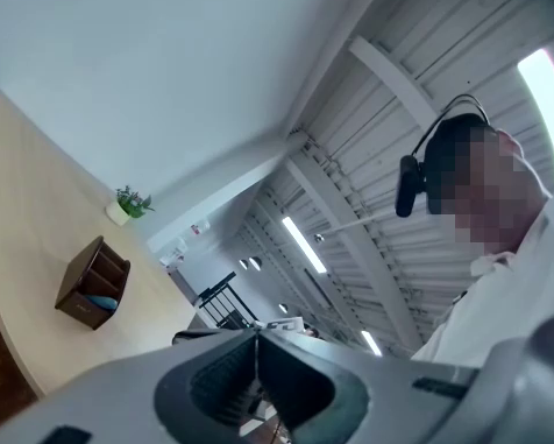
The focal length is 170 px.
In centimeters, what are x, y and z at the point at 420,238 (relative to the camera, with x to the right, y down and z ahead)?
(171.5, 15.0, 180.3)

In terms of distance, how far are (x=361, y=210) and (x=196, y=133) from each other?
2.153 m

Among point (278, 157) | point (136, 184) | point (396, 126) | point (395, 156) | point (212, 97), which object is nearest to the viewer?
point (212, 97)

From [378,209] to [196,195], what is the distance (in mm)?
2130

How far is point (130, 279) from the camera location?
1.622ft

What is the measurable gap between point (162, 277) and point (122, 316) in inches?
21.78

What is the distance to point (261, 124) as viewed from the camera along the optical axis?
5.434ft

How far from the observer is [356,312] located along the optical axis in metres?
3.996

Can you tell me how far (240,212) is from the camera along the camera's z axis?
14.030ft

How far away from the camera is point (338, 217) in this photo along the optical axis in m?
2.296

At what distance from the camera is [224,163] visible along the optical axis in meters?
1.756

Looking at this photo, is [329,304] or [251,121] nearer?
[251,121]

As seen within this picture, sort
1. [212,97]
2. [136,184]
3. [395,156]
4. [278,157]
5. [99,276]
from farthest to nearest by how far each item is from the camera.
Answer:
[278,157] → [395,156] → [136,184] → [212,97] → [99,276]

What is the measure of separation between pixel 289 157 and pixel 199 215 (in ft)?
4.400

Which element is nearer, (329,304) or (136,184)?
(136,184)

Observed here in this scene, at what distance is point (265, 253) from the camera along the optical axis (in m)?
4.465

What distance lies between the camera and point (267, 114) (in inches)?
61.86

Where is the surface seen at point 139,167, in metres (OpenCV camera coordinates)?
(-0.915, -0.398, 0.969)

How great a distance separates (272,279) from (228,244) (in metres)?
1.461

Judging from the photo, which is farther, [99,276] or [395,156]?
[395,156]

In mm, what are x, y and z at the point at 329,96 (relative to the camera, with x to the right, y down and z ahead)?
(583, -1356, 1692)

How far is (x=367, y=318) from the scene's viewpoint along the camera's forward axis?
12.237ft

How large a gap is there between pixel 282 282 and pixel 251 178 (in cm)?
315.5
